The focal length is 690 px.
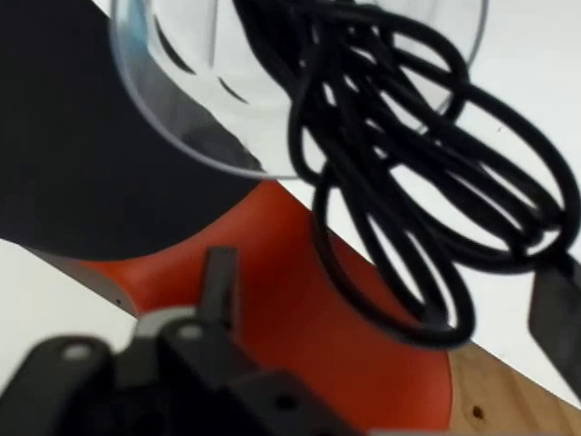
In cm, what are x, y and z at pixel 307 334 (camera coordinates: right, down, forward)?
(1.7, 11.9, 70.6)

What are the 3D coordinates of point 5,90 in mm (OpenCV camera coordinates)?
(-288, -129, 681)

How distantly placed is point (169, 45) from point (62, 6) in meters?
0.356

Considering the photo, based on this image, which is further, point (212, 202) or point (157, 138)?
point (212, 202)

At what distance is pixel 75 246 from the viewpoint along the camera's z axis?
0.837m

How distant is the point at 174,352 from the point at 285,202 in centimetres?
70.8

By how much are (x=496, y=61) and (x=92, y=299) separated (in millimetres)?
727

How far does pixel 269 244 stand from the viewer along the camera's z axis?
0.823 metres

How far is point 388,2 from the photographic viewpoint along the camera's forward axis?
32.6 cm

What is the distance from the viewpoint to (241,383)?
98 mm

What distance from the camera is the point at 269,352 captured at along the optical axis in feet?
2.414

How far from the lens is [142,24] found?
316 mm

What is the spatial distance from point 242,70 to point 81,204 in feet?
1.656

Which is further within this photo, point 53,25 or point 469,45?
point 53,25

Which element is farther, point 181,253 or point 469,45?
point 181,253

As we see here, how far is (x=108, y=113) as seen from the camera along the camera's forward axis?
71.1 centimetres

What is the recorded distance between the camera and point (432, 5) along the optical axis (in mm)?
330
